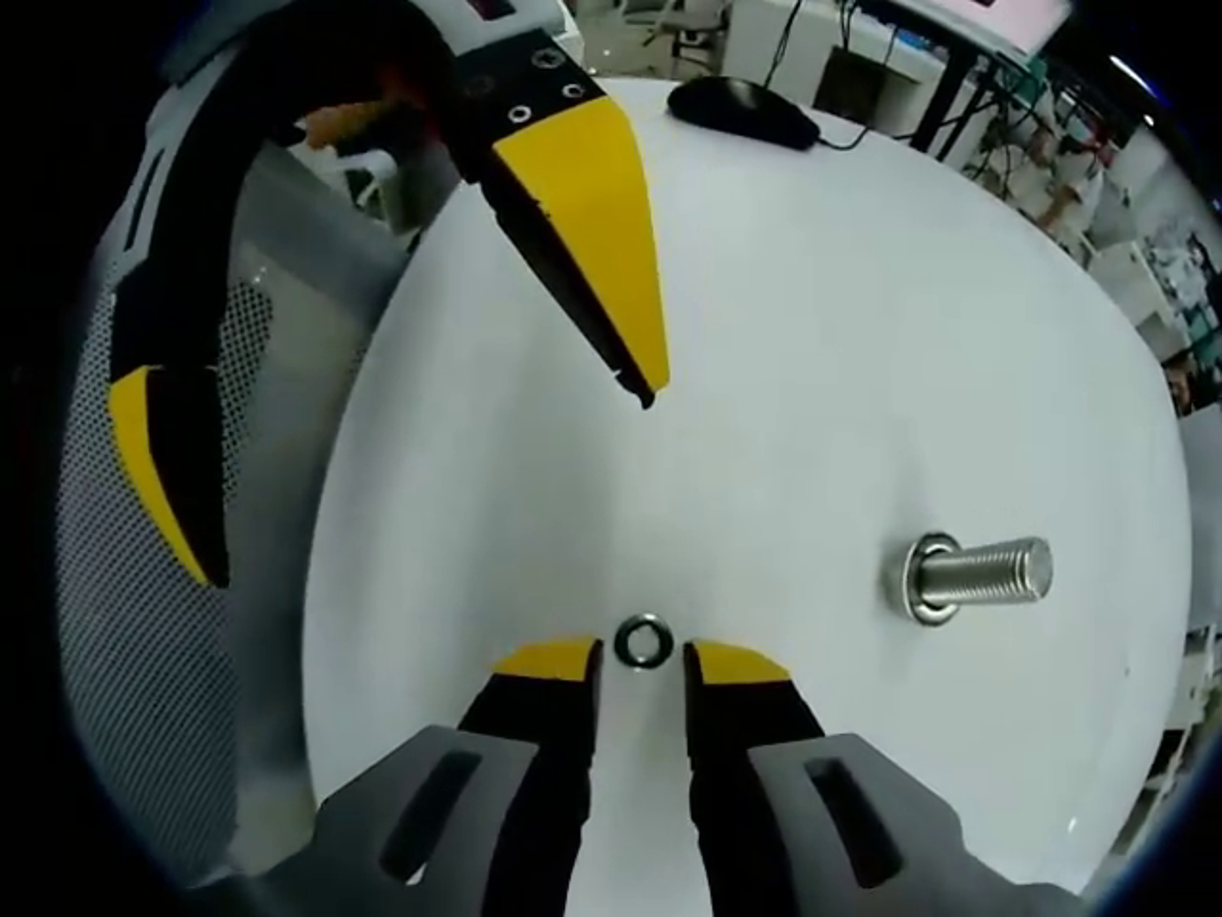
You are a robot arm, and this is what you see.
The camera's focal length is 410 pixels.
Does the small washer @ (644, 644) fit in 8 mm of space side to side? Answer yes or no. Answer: No.
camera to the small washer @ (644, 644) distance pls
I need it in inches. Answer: 4.8 in.
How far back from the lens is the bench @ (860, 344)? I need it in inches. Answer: 6.1 in.
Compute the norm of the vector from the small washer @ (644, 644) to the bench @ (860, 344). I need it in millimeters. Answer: 153 mm.
